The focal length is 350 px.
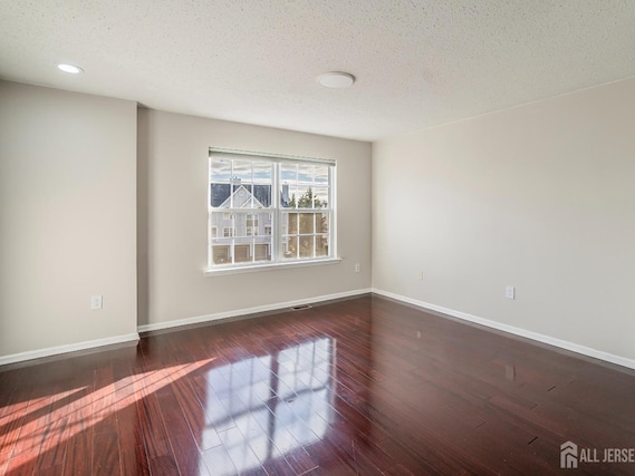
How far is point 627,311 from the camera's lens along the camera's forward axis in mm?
2807

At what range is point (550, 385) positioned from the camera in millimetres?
2502

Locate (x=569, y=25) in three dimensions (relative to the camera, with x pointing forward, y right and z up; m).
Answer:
(1.99, 1.44, 1.21)

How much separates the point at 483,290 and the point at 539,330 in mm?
657

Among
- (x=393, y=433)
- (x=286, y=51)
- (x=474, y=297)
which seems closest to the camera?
(x=393, y=433)

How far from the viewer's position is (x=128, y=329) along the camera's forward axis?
3400 millimetres

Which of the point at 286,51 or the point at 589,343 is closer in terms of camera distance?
the point at 286,51

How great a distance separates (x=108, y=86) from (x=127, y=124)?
41 centimetres

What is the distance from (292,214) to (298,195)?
27 cm

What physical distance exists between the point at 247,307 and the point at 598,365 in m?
3.48

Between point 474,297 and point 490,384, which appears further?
point 474,297

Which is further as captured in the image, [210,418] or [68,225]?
[68,225]

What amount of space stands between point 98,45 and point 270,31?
3.70 feet

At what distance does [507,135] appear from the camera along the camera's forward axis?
11.7ft

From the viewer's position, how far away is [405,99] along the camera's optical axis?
3.28 meters

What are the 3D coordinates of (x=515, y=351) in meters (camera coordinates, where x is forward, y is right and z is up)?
(3.11, 1.76, -1.02)

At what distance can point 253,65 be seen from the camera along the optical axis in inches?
100

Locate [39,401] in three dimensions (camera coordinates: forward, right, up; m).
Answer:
(2.32, -1.82, -1.07)

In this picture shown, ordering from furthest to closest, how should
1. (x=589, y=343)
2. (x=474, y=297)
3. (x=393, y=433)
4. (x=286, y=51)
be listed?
1. (x=474, y=297)
2. (x=589, y=343)
3. (x=286, y=51)
4. (x=393, y=433)

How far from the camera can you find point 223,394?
94.6 inches

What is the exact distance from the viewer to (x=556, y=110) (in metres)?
3.17

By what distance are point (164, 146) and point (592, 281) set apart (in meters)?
4.26

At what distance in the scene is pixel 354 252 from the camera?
5.22 metres
